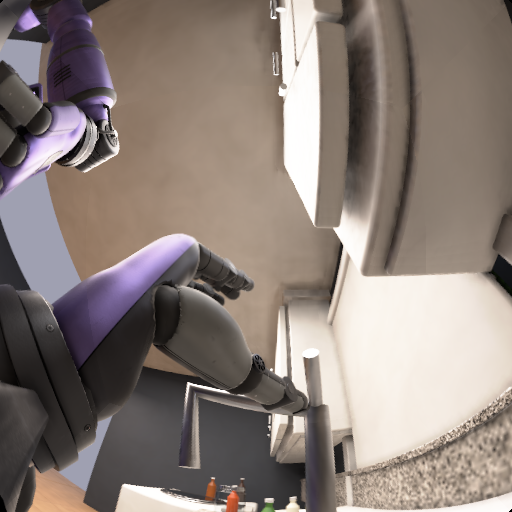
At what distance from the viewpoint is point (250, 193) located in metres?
1.534

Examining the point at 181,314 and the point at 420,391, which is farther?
the point at 420,391

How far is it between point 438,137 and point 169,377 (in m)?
3.846

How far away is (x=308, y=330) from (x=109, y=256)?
2043 mm

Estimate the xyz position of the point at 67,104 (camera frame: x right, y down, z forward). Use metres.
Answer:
(-0.204, -0.164, 0.128)

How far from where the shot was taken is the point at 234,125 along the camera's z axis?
4.224 feet

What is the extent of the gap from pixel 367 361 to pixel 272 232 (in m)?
1.145

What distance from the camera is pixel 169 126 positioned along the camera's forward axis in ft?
4.244

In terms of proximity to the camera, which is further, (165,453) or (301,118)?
(165,453)

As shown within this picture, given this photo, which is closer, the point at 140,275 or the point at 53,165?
the point at 140,275

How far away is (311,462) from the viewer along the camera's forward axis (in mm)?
167

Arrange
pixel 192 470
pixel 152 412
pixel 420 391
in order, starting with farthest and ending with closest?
1. pixel 152 412
2. pixel 192 470
3. pixel 420 391

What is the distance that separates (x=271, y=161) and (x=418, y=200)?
1.310 metres

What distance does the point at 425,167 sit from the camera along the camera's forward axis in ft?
0.692

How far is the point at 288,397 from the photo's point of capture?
168 millimetres

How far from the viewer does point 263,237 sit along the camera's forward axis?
67.25 inches

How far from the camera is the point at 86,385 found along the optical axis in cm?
5.8

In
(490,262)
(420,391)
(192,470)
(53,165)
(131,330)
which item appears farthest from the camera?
(192,470)

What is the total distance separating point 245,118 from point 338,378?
1.792 m

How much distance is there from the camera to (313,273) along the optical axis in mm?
1850

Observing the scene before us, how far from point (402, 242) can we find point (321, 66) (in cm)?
29.3

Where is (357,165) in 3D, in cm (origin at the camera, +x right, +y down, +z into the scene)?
(17.4, -15.5, 32.2)

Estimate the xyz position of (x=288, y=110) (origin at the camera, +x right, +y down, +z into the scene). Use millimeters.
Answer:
(135, -603, 753)
